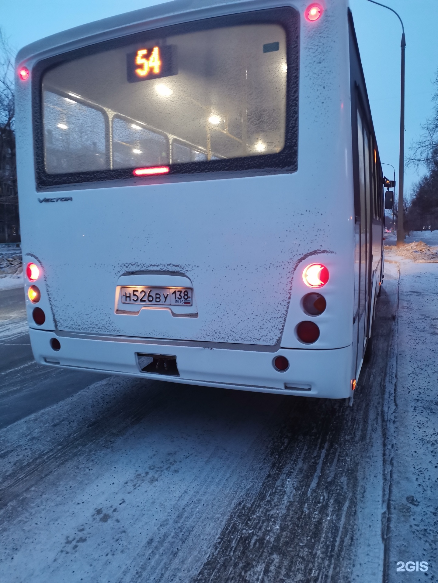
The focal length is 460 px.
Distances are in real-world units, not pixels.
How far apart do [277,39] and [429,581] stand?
3.10m

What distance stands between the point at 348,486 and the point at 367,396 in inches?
67.9

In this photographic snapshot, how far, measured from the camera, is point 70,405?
4422 millimetres

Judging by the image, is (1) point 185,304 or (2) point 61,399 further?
(2) point 61,399

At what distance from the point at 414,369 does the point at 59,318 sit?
3930mm

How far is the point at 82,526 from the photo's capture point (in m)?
2.61

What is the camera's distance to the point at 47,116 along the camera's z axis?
3670mm

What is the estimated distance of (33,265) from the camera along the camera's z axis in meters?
3.76

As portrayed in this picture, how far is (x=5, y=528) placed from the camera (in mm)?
2607

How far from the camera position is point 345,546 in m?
2.42

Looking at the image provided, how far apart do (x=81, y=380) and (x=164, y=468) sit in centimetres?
228

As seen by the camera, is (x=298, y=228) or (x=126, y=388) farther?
(x=126, y=388)

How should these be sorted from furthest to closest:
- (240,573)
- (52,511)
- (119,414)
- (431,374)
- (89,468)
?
1. (431,374)
2. (119,414)
3. (89,468)
4. (52,511)
5. (240,573)

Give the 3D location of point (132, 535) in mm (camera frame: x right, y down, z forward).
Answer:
(-473, 1339, 2539)

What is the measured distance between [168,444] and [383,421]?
183cm

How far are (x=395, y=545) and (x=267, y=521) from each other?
0.68 meters

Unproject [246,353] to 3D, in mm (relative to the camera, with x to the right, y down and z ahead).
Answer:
(188, 422, 3129)

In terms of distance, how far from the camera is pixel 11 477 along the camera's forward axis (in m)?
3.12

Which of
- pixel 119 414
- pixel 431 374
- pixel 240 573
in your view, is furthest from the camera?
pixel 431 374

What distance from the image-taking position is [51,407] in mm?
4359

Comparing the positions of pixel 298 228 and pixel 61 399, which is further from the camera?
pixel 61 399

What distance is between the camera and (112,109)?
136 inches

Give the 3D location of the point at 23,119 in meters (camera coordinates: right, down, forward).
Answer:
(-1.58, -1.39, 3.74)
